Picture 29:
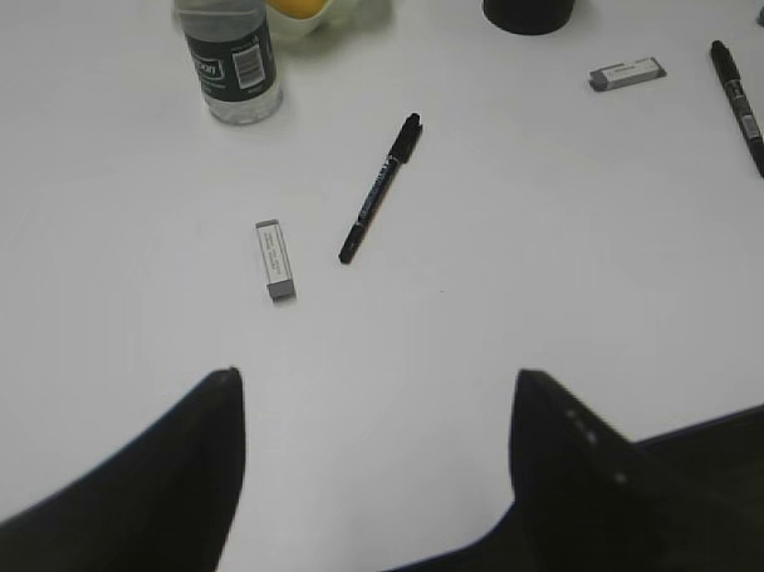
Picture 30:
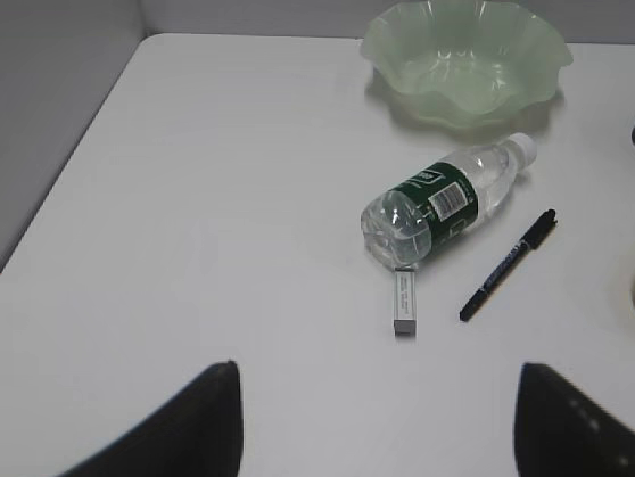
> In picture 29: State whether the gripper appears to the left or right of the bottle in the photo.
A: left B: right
B
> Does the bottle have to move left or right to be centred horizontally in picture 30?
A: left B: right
A
